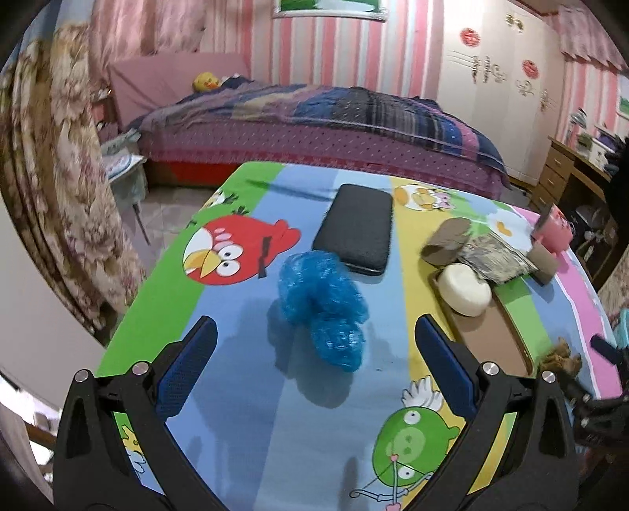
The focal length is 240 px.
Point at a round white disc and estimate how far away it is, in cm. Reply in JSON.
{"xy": [465, 290], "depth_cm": 19.4}
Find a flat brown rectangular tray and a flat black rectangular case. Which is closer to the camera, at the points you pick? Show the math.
Flat brown rectangular tray: at (491, 338), depth: about 17.6 cm
Flat black rectangular case: at (358, 232), depth: about 26.6 cm
Comparison: 17.6 < 26.6
Closer to the camera: flat brown rectangular tray
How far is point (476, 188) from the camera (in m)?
0.920
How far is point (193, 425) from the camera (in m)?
0.121
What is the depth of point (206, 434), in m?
0.118
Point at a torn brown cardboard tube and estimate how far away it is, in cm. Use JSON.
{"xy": [448, 242], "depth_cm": 22.5}
